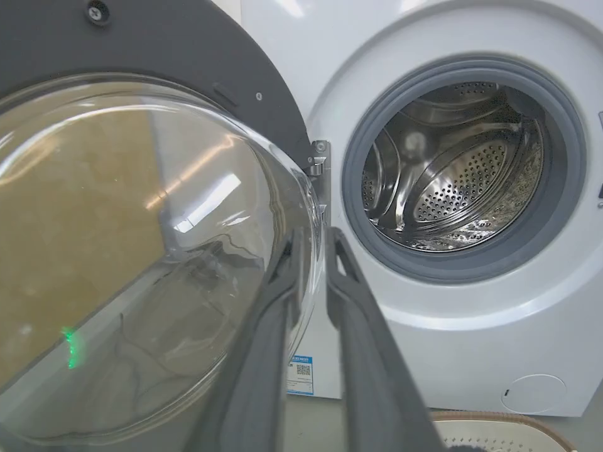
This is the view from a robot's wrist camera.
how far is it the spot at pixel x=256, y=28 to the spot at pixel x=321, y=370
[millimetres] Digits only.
581

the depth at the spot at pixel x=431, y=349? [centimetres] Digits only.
53.0

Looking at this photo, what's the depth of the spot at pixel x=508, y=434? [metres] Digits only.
0.444

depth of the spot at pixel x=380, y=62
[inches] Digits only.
15.1

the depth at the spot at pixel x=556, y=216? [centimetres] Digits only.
41.5

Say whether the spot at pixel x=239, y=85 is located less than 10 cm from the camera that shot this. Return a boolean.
False

